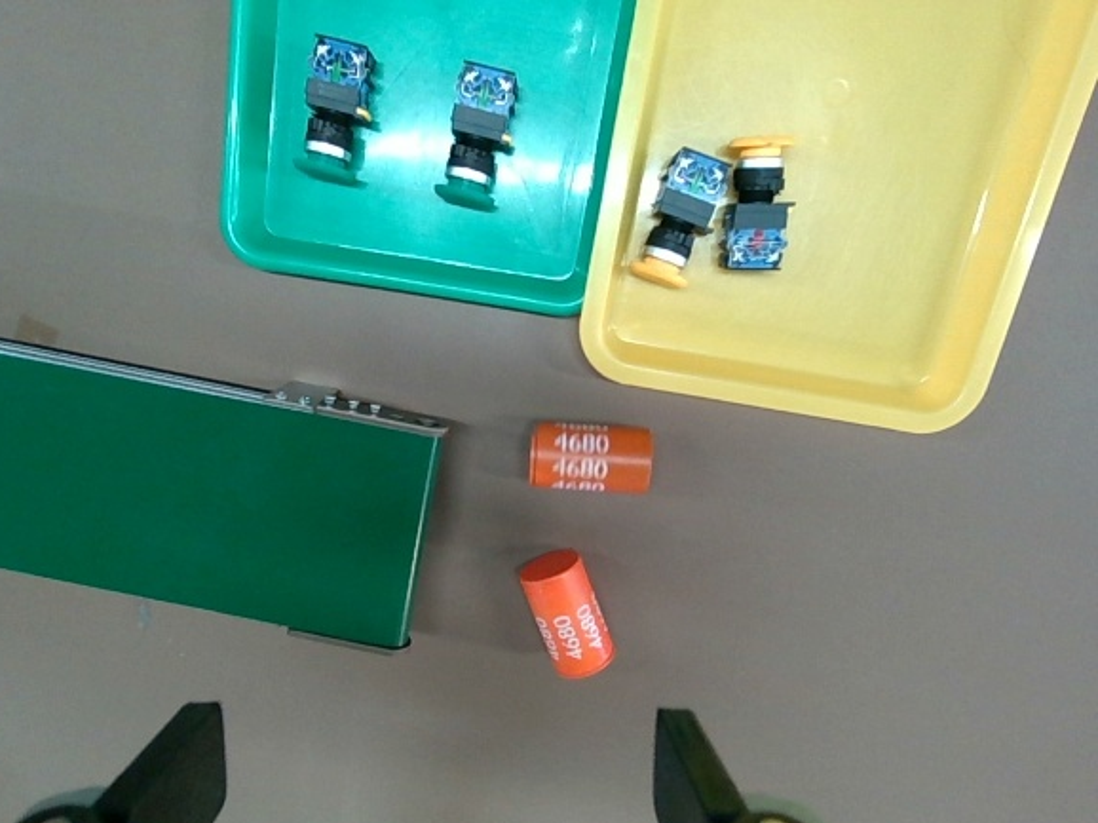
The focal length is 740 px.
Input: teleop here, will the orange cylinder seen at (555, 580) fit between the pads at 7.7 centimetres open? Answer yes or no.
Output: yes
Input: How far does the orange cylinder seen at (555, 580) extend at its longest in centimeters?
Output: It measures roughly 8.8 centimetres.
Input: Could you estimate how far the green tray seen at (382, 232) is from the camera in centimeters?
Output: It's 49.0 centimetres away.
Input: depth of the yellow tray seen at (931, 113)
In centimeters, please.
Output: Somewhere near 45.0 centimetres.
